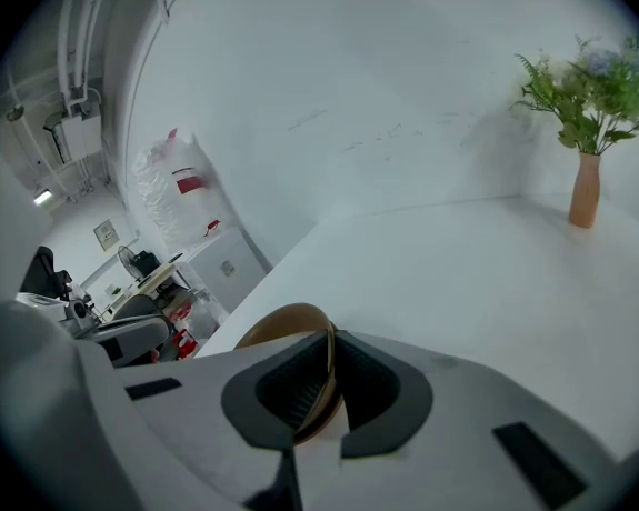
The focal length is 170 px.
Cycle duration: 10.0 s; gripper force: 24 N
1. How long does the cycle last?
The cycle lasts 10.0 seconds.
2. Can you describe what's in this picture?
A gripper with dark jaws holds a brown, rounded object over a white table, with a vase of flowers to the right and a cluttered room in the background on the left.
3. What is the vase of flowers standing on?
The white table
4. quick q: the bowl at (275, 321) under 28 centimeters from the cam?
yes
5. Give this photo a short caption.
Gripper at a white table
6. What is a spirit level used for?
It is used to check whether a surface is level or upright.
